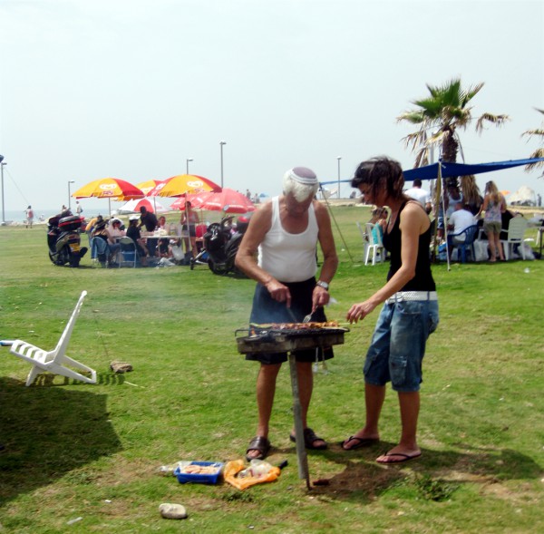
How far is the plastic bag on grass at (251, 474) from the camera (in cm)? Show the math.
Edge pixels: (222, 471), (279, 476)
Physical span ≈ 33.6 cm
Span in the image = sqrt((279 - 222)^2 + (476 - 471)^2) = 57 px
Focal length ≈ 740 px
Depth = focal length * physical span / span in the image = 740 * 33.6 / 57 = 436.2 cm
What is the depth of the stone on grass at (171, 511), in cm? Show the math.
Edge pixels: (158, 511), (187, 512)
Physical span ≈ 14.7 cm
Span in the image = sqrt((187 - 158)^2 + (512 - 511)^2) = 29 px
Depth = focal length * physical span / span in the image = 740 * 14.7 / 29 = 375.1 cm
